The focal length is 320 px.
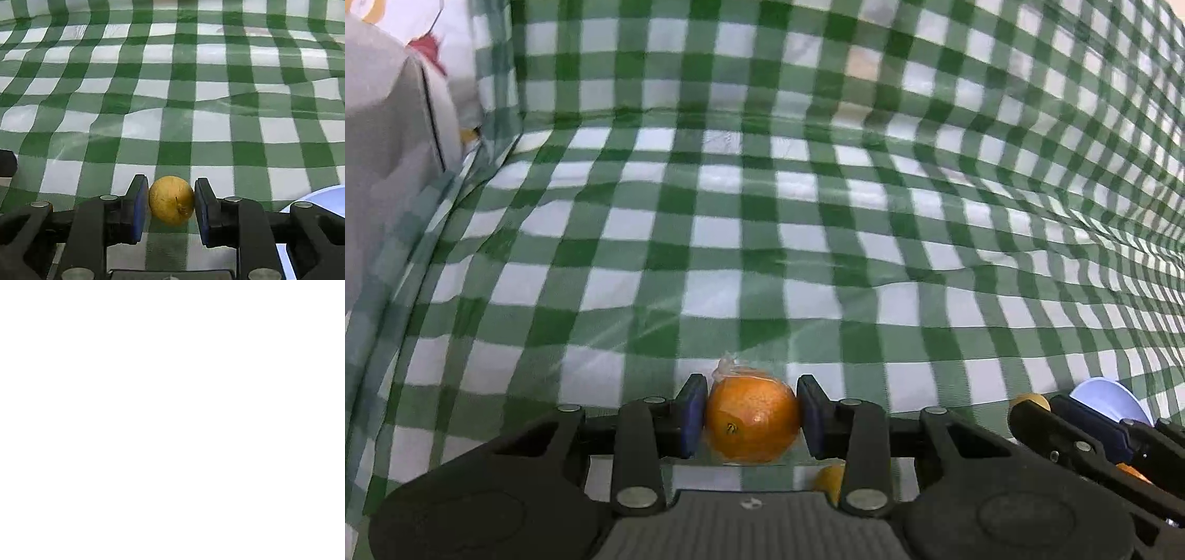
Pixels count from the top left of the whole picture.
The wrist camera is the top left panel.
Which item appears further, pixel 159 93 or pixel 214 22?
pixel 214 22

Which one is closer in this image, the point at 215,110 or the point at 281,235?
the point at 281,235

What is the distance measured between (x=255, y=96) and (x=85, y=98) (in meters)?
0.17

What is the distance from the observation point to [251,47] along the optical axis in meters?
0.35

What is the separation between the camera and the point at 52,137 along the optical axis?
0.879 ft

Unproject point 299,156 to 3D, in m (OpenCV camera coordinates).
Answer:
(0.106, 0.015, 0.251)

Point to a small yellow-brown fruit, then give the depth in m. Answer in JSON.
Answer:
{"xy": [171, 200], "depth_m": 0.132}

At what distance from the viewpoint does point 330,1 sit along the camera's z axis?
1.215 ft

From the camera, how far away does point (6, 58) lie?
0.35 metres

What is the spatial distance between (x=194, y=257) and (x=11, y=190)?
0.15 metres

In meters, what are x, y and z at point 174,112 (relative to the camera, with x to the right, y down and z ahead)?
(0.002, -0.024, 0.282)

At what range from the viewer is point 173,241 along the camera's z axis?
0.687 feet

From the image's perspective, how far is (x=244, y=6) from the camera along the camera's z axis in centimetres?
39.2

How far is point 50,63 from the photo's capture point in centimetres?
34.7

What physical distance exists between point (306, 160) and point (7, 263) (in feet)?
0.78

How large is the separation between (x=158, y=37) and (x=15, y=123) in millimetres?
199

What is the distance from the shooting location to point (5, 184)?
9.39 inches

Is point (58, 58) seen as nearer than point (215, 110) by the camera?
No
